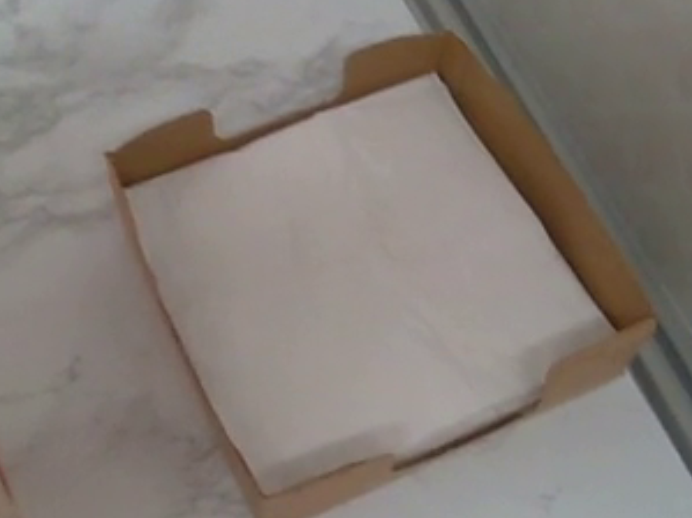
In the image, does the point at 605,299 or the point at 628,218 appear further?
the point at 628,218

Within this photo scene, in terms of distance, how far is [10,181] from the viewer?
1.710 ft

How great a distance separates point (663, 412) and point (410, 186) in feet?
0.59

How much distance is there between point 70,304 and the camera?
48.3cm

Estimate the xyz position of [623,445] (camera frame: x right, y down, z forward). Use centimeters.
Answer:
(13.9, 9.4, 46.1)

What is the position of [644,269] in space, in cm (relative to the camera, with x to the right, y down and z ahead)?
(17.9, 0.7, 56.1)

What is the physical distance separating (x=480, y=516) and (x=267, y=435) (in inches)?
4.33

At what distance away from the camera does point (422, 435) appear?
1.425 ft

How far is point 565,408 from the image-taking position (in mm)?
469

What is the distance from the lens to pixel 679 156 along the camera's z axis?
51.2 centimetres

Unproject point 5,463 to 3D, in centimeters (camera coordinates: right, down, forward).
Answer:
(-16.8, 10.1, 43.5)

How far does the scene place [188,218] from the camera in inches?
19.27

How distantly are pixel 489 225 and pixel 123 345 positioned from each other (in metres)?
0.20

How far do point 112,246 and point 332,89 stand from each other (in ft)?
0.56

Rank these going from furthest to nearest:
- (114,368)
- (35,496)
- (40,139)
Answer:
1. (40,139)
2. (114,368)
3. (35,496)

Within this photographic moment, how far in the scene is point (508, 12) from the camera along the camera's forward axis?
25.29 inches

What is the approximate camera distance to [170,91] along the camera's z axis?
0.56 metres

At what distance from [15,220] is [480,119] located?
270 mm

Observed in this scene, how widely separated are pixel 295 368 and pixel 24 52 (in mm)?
286

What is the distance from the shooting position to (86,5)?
1.951ft

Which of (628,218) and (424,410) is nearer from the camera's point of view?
(424,410)

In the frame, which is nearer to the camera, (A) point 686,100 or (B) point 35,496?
(B) point 35,496

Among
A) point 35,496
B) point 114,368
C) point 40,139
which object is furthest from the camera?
point 40,139
